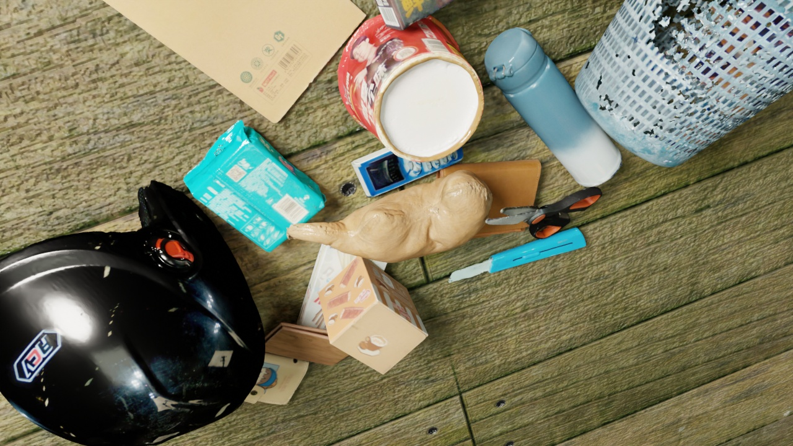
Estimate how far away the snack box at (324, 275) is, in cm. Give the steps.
Opposite edges: (338, 250), (313, 328)
Actual size across the line of sight ≈ 10.5 cm
Size in the image = √((338 - 313)² + (328 - 250)²) = 82 px
Focal length ≈ 570 px
Depth = focal length × actual size / size in the image = 570 × 10.5 / 82 = 73.0 cm
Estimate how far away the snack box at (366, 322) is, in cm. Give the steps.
Opposite edges: (332, 279), (406, 355)
Actual size across the line of sight ≈ 12.8 cm
Size in the image = √((406 - 332)² + (355 - 279)²) = 106 px
Depth = focal length × actual size / size in the image = 570 × 12.8 / 106 = 68.8 cm
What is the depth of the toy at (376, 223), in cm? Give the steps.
Opposite edges: (293, 239), (479, 179)
Actual size across the line of sight ≈ 21.7 cm
Size in the image = √((479 - 293)² + (239 - 179)²) = 195 px
Depth = focal length × actual size / size in the image = 570 × 21.7 / 195 = 63.4 cm
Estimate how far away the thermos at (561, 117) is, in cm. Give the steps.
Opposite edges: (495, 38), (607, 181)
Actual size across the line of sight ≈ 20.9 cm
Size in the image = √((607 - 495)² + (181 - 38)²) = 182 px
Depth = focal length × actual size / size in the image = 570 × 20.9 / 182 = 65.5 cm
